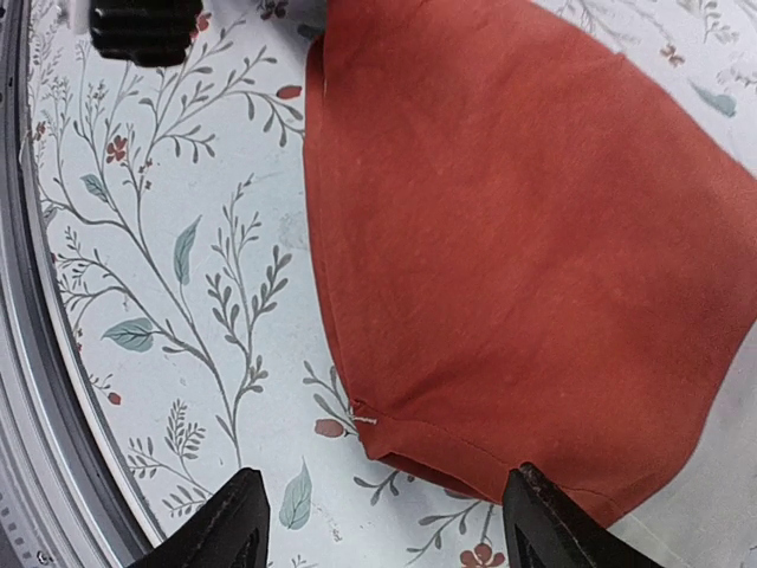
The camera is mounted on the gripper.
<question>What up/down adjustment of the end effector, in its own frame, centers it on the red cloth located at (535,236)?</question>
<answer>up by 4.7 cm</answer>
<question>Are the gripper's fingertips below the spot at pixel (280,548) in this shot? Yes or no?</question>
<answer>no</answer>
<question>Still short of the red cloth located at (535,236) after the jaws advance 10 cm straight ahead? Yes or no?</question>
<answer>no</answer>
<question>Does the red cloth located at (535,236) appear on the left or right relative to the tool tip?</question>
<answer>right</answer>
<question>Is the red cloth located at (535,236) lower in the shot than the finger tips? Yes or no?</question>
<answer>no</answer>
